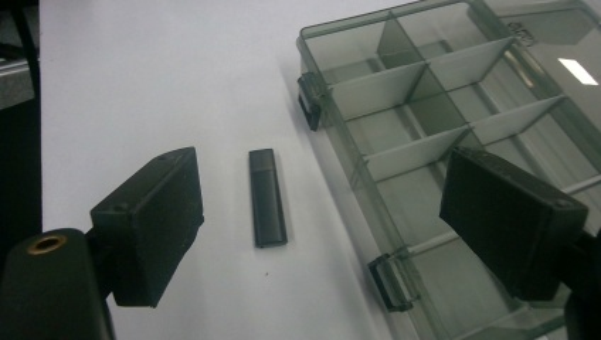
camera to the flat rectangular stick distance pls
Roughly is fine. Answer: 178 mm.
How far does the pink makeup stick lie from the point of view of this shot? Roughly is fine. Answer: This image doesn't seem to have a pink makeup stick in it.
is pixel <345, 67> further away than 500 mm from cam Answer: Nope.
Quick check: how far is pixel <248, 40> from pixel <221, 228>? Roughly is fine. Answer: ~152 mm
